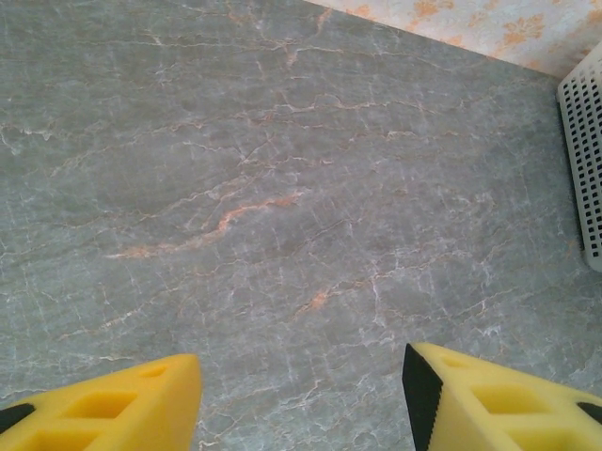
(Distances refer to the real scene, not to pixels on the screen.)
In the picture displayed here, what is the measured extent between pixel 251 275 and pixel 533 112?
46.2cm

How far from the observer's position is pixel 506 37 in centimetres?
49.7

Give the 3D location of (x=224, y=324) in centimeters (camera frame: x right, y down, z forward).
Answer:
(-6.1, 8.4, 31.4)

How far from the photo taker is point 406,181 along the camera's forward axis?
0.412 meters

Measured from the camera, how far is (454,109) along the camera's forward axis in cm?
46.4

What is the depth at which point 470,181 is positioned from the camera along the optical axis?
44.3 cm

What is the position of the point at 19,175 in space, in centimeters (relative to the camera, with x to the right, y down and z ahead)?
(-22.1, -4.1, 29.2)

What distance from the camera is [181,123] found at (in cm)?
34.4

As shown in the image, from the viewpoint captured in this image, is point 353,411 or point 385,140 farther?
point 385,140

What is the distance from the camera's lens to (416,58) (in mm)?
464

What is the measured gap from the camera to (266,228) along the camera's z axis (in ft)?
1.137

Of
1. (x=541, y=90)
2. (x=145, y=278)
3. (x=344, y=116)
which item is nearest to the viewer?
(x=145, y=278)

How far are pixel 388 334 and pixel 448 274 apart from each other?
0.100 m

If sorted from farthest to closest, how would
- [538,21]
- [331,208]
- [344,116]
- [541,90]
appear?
1. [541,90]
2. [538,21]
3. [344,116]
4. [331,208]

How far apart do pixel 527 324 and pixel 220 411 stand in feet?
1.145

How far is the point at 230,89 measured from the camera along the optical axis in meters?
0.369

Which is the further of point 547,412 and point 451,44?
point 451,44

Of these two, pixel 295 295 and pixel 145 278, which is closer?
pixel 145 278

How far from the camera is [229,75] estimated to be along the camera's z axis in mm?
372

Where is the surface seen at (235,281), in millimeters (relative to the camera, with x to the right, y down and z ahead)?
(-53, 48, 326)

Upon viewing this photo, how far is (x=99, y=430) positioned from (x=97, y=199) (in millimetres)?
285

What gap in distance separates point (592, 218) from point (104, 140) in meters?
0.565

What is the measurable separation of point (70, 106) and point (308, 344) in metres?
0.295
